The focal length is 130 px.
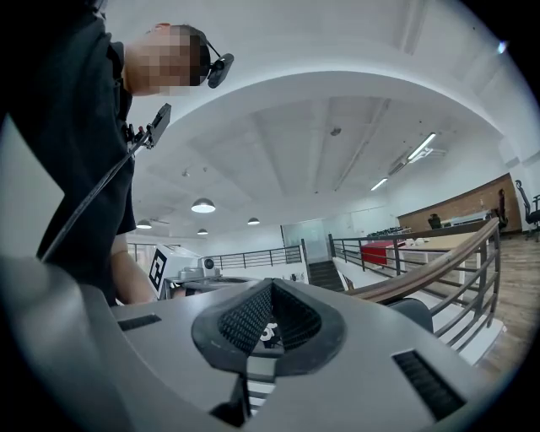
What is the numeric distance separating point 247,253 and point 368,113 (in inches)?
280.14

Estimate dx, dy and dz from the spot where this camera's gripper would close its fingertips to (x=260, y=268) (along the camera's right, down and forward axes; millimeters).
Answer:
(-622, 2616, 6144)

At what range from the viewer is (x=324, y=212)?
605.0 cm

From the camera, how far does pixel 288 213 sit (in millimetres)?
6360

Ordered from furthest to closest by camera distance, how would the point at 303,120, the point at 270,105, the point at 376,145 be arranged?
the point at 376,145
the point at 303,120
the point at 270,105

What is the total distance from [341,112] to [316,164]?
1912mm

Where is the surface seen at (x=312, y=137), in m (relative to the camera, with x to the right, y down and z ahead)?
(0.977, -1.948, 2.735)

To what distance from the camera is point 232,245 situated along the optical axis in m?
6.742

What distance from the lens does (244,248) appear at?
21.754 ft

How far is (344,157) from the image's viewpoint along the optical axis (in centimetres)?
349.9

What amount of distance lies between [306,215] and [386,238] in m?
4.475

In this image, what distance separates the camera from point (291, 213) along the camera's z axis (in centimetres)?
633.6

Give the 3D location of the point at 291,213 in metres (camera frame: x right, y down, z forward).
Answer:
(0.953, -0.148, 6.335)

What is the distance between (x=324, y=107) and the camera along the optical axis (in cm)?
192.9

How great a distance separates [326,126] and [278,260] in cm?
594.6

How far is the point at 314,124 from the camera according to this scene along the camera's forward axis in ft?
7.751

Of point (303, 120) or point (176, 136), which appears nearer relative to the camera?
point (176, 136)

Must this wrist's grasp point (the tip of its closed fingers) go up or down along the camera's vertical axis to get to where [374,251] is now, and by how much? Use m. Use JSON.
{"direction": "down", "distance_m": 0.749}

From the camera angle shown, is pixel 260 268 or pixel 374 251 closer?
pixel 374 251

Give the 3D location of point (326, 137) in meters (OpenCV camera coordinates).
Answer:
(1.358, -1.973, 2.742)

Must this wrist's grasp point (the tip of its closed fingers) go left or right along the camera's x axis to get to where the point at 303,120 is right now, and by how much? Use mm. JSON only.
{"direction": "right", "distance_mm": 650}

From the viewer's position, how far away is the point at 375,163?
3.542 metres

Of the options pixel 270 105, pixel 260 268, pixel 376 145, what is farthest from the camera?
pixel 260 268

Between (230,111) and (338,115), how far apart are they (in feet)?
8.329

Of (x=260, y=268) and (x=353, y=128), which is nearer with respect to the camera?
(x=353, y=128)

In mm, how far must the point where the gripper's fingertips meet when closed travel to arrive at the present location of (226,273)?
7539

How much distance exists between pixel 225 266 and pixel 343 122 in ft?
25.421
